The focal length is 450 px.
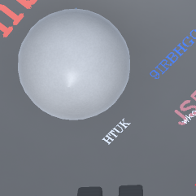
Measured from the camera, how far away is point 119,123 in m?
0.283

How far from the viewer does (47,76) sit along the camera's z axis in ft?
0.689

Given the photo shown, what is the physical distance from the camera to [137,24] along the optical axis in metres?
0.252

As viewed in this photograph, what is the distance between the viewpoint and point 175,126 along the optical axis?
0.282 m

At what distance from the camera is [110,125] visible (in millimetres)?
284

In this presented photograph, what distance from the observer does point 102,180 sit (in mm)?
305

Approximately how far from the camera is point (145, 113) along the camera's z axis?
0.279 m

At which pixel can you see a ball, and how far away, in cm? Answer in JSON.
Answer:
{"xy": [74, 64], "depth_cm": 20.7}

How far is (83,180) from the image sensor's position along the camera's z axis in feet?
1.002
